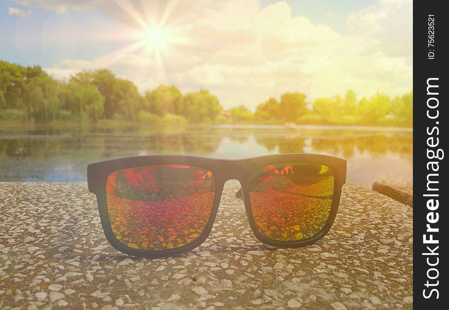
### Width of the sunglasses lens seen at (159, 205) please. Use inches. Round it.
2 inches

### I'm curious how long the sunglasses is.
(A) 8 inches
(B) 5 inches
(B)

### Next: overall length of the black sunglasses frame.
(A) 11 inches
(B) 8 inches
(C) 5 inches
(C)

